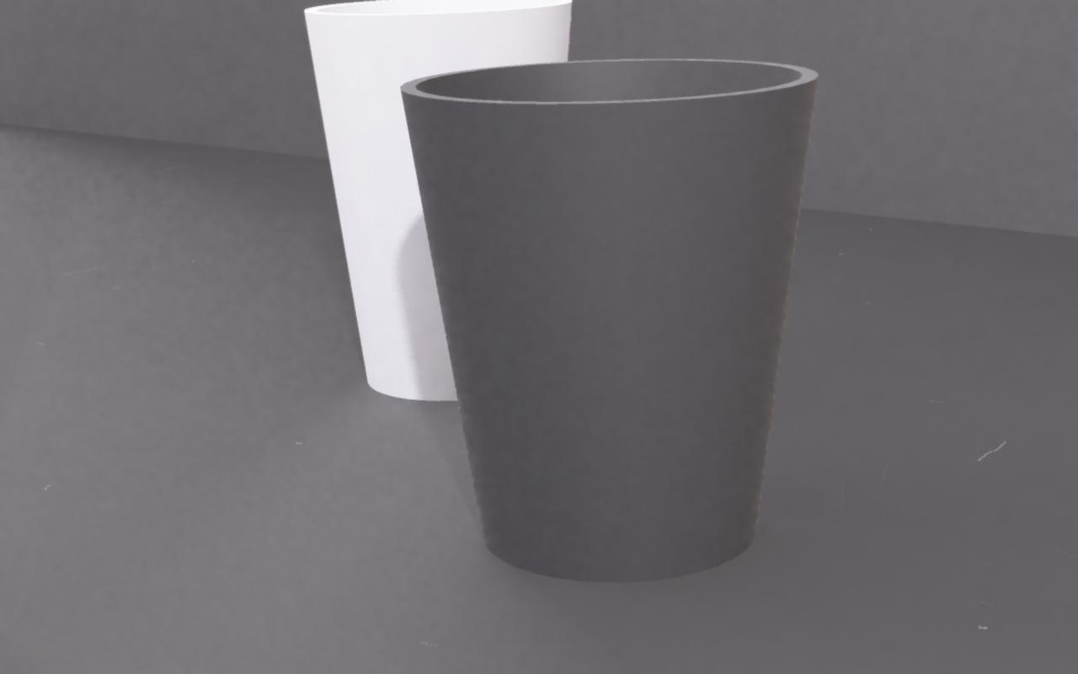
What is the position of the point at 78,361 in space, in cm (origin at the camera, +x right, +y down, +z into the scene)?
(-13.7, 0.7, 50.9)

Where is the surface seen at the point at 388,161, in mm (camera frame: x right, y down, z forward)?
(-38, -45, 435)

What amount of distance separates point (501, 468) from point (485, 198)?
5.5 centimetres

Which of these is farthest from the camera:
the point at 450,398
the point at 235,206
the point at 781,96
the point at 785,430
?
the point at 235,206

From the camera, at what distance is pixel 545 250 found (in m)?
0.308

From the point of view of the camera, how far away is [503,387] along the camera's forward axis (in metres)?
0.324

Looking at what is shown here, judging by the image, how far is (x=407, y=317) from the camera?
449 mm

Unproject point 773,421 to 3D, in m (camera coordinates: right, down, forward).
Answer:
(0.059, 0.021, 0.427)

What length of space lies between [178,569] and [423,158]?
9.8 cm

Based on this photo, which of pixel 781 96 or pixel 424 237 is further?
pixel 424 237

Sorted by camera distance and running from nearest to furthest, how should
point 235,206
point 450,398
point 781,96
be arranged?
1. point 781,96
2. point 450,398
3. point 235,206

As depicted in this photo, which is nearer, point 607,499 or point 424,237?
point 607,499

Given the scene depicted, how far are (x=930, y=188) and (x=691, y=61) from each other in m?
0.330

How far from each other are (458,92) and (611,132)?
2.67 inches

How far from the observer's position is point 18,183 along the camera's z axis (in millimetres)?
855

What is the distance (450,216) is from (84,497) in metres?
0.126

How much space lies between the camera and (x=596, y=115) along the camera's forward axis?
296 millimetres

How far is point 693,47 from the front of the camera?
2.406ft

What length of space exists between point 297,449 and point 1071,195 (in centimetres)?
34.5

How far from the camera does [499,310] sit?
31.7 centimetres

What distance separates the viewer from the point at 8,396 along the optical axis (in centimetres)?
47.4

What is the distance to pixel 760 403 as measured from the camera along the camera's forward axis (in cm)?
33.3
